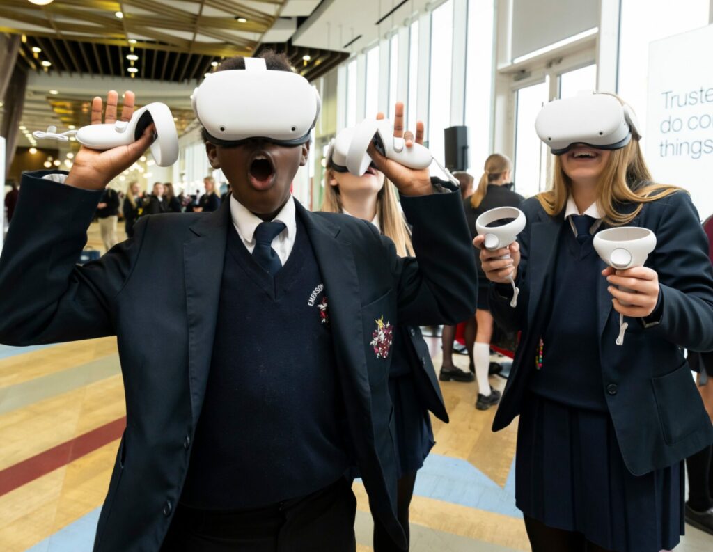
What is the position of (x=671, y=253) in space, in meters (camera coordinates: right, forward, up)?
(0.71, 1.33, 0.05)

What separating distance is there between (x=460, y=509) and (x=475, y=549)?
0.31 meters

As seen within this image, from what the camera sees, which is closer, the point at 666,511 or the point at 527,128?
the point at 666,511

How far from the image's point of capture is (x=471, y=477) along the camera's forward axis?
2842mm

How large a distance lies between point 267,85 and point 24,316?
1.73 feet

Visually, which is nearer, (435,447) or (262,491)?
(262,491)

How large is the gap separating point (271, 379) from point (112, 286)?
31cm

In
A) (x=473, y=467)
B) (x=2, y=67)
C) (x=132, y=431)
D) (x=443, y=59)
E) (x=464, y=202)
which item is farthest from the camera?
(x=2, y=67)

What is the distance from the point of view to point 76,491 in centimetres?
267

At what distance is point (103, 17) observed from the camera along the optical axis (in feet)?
31.8

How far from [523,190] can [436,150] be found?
2.06 m

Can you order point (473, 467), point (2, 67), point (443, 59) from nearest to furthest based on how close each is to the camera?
point (473, 467) → point (443, 59) → point (2, 67)

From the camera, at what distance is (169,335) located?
964 millimetres

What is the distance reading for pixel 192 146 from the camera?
27.0m

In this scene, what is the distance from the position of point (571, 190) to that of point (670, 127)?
2062mm

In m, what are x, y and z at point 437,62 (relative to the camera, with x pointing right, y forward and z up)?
(1.14, 8.36, 3.00)

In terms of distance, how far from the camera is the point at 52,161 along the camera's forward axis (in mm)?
36250

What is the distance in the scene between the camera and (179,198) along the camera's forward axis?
12820 millimetres

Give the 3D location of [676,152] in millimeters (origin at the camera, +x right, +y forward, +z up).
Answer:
(1670, 3109, 643)

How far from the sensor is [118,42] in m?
11.2

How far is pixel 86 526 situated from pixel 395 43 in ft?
29.4

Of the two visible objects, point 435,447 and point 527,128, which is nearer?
point 435,447

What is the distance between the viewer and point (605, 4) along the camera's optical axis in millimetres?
4805
